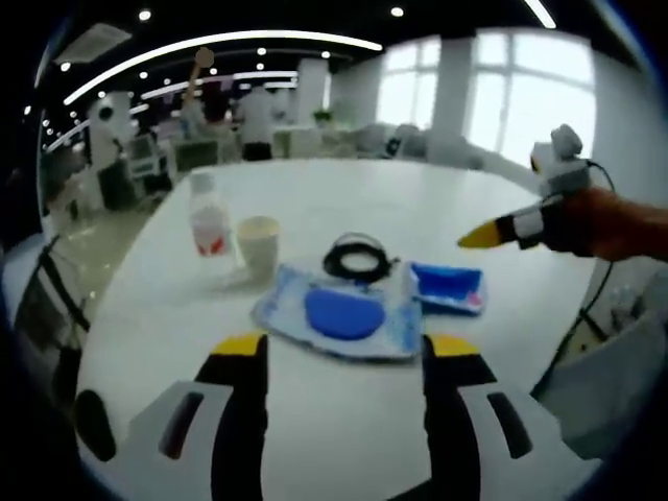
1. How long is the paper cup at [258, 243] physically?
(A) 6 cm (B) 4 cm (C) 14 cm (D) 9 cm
D
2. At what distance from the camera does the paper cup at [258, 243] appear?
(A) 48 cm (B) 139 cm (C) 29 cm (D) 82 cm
C
